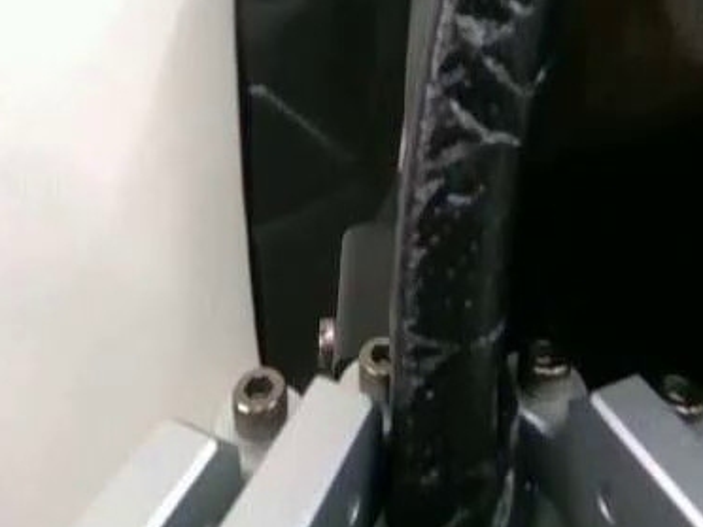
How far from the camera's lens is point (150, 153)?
38.0 cm

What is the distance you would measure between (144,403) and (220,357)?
0.056m

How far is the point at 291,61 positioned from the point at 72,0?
0.412 feet

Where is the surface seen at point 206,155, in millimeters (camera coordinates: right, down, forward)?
(-91, -52, 391)

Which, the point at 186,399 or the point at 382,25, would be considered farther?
the point at 186,399

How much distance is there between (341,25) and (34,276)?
22.3cm

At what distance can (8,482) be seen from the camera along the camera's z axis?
428 mm

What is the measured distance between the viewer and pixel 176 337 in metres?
0.428

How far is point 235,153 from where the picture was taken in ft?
1.299

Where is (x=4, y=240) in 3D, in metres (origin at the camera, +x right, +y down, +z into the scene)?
(-0.207, -0.011, 0.373)

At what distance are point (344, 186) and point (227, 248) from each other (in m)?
0.095

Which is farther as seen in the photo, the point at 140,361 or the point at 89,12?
the point at 140,361

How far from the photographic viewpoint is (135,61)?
359 mm

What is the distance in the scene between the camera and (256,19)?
325 mm

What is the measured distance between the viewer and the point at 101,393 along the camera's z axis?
425 millimetres

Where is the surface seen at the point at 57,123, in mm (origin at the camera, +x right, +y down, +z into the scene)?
(-170, -61, 359)

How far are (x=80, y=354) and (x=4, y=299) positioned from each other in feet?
0.173

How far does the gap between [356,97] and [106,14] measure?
0.147 meters

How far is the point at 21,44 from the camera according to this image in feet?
1.113

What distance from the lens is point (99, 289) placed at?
40.1 centimetres
